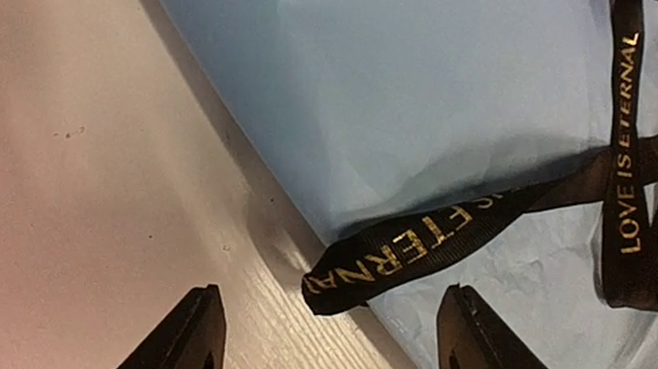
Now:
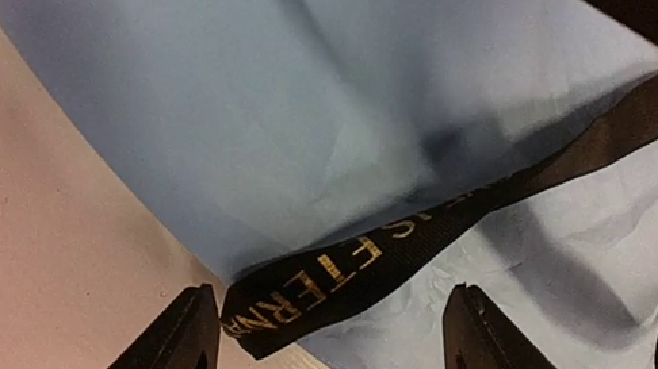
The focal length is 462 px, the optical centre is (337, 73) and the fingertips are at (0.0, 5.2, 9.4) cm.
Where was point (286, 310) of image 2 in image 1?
[390, 263]
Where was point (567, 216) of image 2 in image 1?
[569, 231]
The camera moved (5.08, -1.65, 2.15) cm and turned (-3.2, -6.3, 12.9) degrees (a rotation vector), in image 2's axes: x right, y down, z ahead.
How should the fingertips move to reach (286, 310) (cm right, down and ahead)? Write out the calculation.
Match in image 1: (390, 263)
Lens distortion: significant, but it mostly cancels in the depth
With the camera's turn undone = (390, 263) rotated by (3.2, 6.3, -12.9) degrees = (479, 216)
Disparity in x = 479 - 286 = 193 px
Pixels from centre = 479 - 337 = 142 px
Depth = (focal length * move right - pixels from centre * move ahead) / disparity = (462 * 5.08 - 142 * 2.15) / 193 = (2346.96 - 305.3) / 193 = 2041.66 / 193 = 10.6 cm
Right of the camera: about -1.3 cm
Down from the camera: about 6.0 cm
From the fingertips = (right, down, depth) - fingertips = (-1.3, 6.0, 10.6) - (0.0, 5.2, 9.4) = (-1.3, 0.8, 1.2) cm
Between the fingers? maybe
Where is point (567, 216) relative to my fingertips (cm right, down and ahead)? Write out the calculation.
Match in image 1: (569, 231)
Lens distortion: too large to triangulate
Depth by eye: about 16.4 cm
Right of the camera: about 9.3 cm
Down from the camera: about 5.8 cm
From the fingertips = (right, down, depth) - fingertips = (9.3, 5.8, 16.4) - (0.0, 5.2, 9.4) = (9.3, 0.6, 7.0) cm
Between the fingers? no
